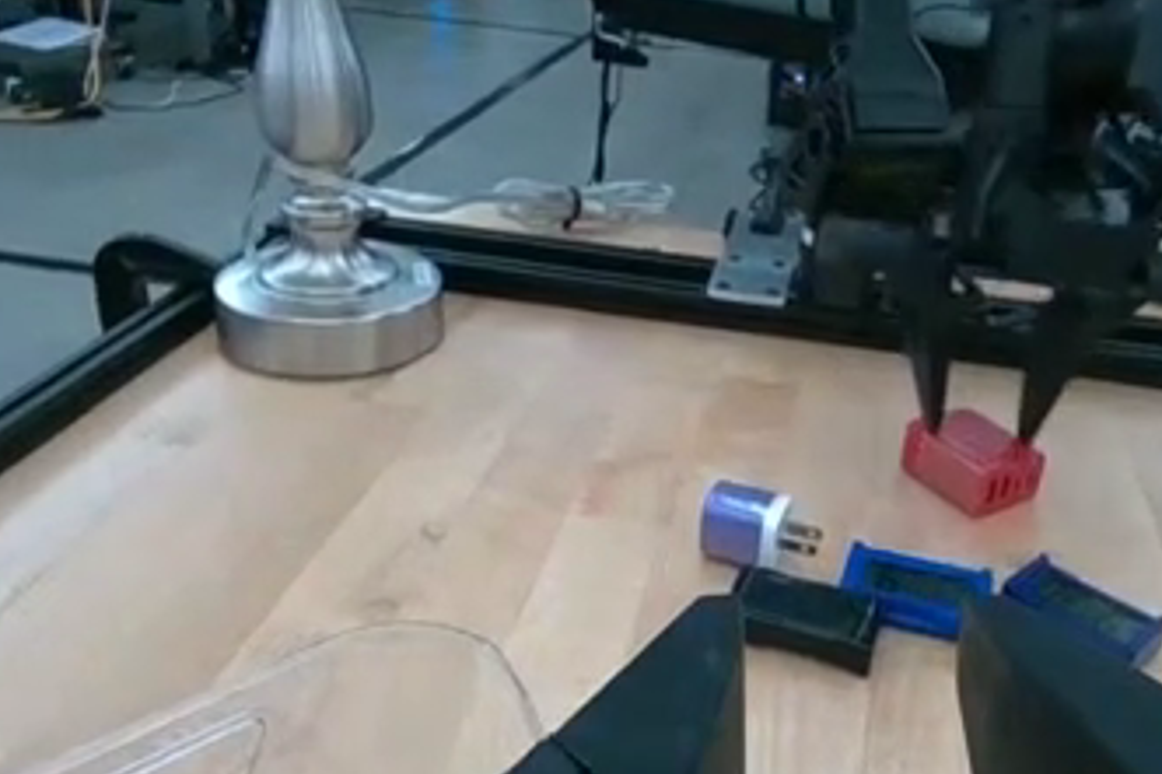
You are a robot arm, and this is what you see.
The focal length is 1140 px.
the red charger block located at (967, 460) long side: 7 cm
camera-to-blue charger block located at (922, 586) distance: 48 cm
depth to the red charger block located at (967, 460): 55 cm
